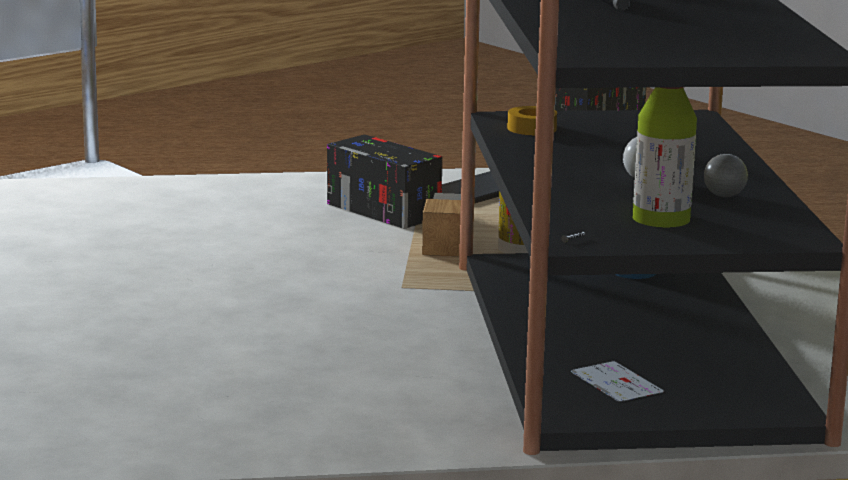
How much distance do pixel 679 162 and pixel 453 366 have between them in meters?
0.34

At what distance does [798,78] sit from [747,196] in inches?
9.27

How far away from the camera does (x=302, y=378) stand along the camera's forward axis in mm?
1896

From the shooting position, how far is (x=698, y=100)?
6031 mm

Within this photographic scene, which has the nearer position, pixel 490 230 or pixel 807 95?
pixel 490 230

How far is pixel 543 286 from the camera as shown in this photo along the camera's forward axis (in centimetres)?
168.3

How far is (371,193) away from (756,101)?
3660mm

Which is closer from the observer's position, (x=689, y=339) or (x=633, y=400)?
(x=633, y=400)

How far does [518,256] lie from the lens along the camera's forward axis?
220.7 centimetres

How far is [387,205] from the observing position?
2362 mm

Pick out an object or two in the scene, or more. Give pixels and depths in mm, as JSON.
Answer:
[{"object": "ball", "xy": [725, 175], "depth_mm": 1836}, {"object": "card", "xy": [617, 381], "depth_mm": 1855}]

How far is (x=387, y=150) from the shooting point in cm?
239.0

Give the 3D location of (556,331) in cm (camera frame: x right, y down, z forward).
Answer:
(13.9, 9.6, 198.2)

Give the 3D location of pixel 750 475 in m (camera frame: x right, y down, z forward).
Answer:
(0.303, 0.219, 1.749)

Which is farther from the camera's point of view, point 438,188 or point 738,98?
point 738,98

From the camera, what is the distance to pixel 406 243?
230.1cm

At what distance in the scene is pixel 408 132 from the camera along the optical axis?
560.8cm

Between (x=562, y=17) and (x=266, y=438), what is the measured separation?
1.622ft
